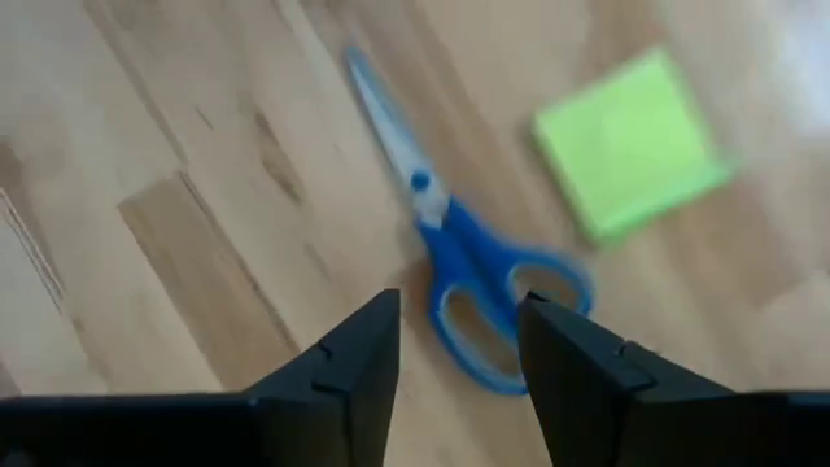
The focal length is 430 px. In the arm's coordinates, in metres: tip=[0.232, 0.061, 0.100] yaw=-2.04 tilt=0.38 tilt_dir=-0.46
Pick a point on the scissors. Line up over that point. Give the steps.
Scissors: at (476, 260)
Spot straight below the gripper: (445, 276)
Gap right in the picture ~ 0.017 m
Gap up in the picture ~ 0.009 m
Picture right, in the arm's axes = (cos(yaw), sin(yaw)) = (cos(-2.04), sin(-2.04)) = (-0.452, -0.892)
Picture up, in the arm's axes = (-sin(yaw), cos(yaw)) = (0.892, -0.452)
Move = gap right * picture right + gap up * picture up = 0.017 * (-0.452, -0.892) + 0.009 * (0.892, -0.452) = (0.000, -0.019) m
Goal = tip + move = (0.232, 0.061) + (0.000, -0.019) = (0.232, 0.042) m
Distance to move = sqrt(0.000**2 + (-0.019)**2) = 0.019 m
Lined up before the move (within 0.02 m)? 0.019 < 0.02, so yes
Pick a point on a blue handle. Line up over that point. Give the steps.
Blue handle: at (454, 276)
Spot straight below the gripper: (445, 276)
Gap right in the picture ~ 0.005 m
Gap up in the picture ~ 0.000 m
Picture right, in the arm's axes = (cos(yaw), sin(yaw)) = (cos(-2.04), sin(-2.04)) = (-0.452, -0.892)
Picture up, in the arm's axes = (-sin(yaw), cos(yaw)) = (0.892, -0.452)
Move = gap right * picture right + gap up * picture up = 0.005 * (-0.452, -0.892) + 0.000 * (0.892, -0.452) = (-0.002, -0.004) m
Goal = tip + move = (0.232, 0.061) + (-0.002, -0.004) = (0.230, 0.057) m
Distance to move = sqrt((-0.002)**2 + (-0.004)**2) = 0.004 m
Lined up before the move (within 0.02 m)? 0.004 < 0.02, so yes
